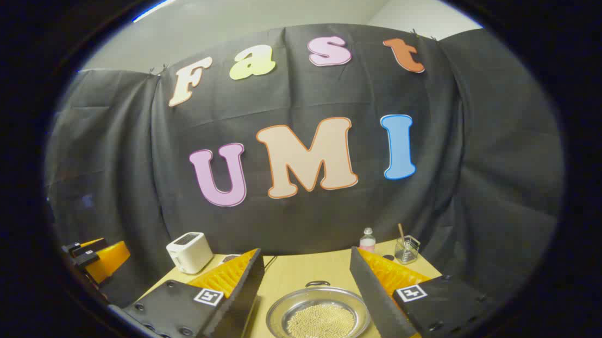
Question: How far into the scene is point x=404, y=108, counting from the camera? (in cm) Just the number.
Answer: 65.3

Question: How much more remote from the camera is point x=362, y=57 than point x=290, y=310? (in cm) Just the number.
Answer: 28.6

Question: From the camera, how far is point x=424, y=72? (in cm) Just the number.
Answer: 62.6

Question: Point x=404, y=108 and point x=327, y=117: distance? (in cm) Just the number.
Answer: 37.3

Question: Guess how far point x=327, y=117 is from the lens. (in cm) Just the number.
Answer: 67.1

Question: How far does point x=158, y=144 lie from the point of view of this shot? (in cm) Just the number.
Answer: 69.2

Question: At what distance from the camera does point x=269, y=213 appear? (in cm) Just the number.
Answer: 72.2

